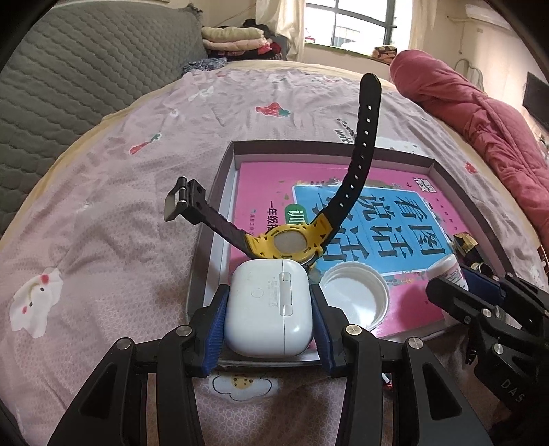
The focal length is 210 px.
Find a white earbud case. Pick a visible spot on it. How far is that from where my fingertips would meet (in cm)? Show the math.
Where the fingertips would meet: at (270, 290), depth ≈ 13.1 cm
White earbud case: at (269, 305), depth ≈ 9.6 cm
Ahead = object depth - fingertip depth = 9.6 - 13.1 = -3.5 cm
Right of the fingertips ≈ 0.0 cm
Down from the fingertips ≈ -0.2 cm
Total distance = √(ahead² + right² + down²) = √((-3.5)² + 0.0² + (-0.2)²) = 3.5 cm
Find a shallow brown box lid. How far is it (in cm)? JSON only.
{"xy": [220, 192], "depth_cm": 18.5}
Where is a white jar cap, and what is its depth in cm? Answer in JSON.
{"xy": [355, 297], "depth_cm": 12.6}
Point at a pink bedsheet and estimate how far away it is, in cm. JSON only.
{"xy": [113, 206], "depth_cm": 17.6}
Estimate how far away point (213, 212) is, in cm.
10.8
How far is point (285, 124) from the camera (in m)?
0.344
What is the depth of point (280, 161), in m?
0.248
